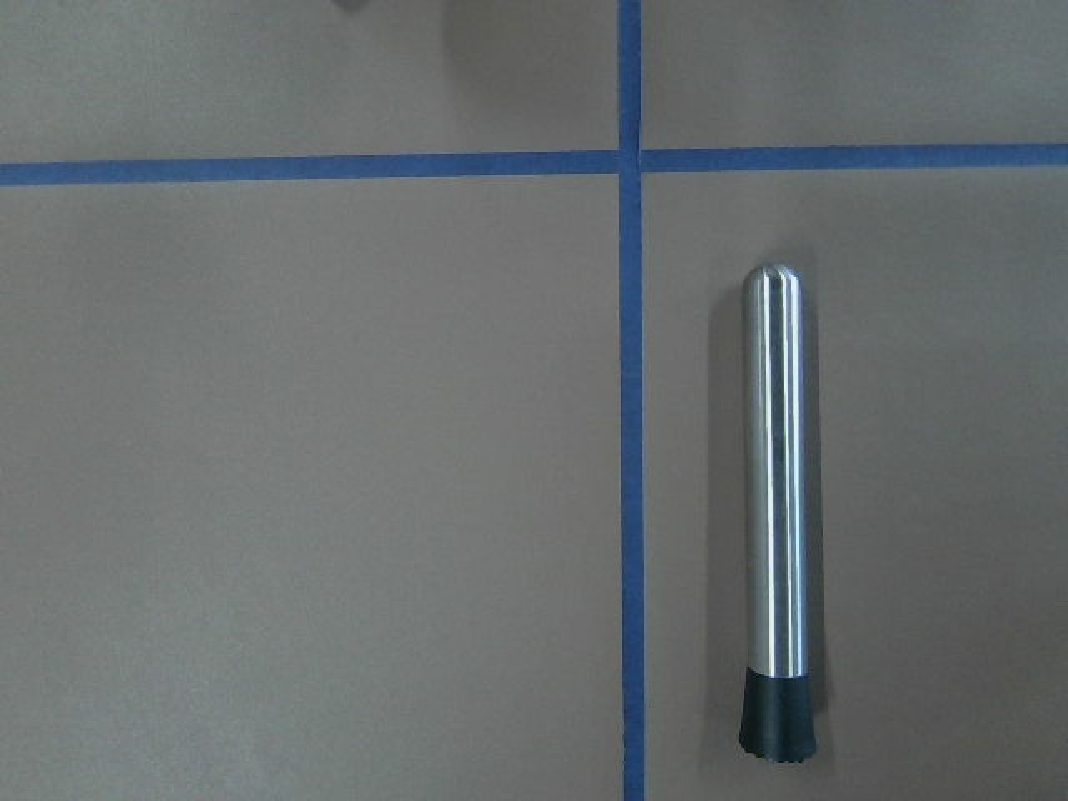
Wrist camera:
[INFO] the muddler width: 2.5cm
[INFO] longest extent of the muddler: 20.8cm
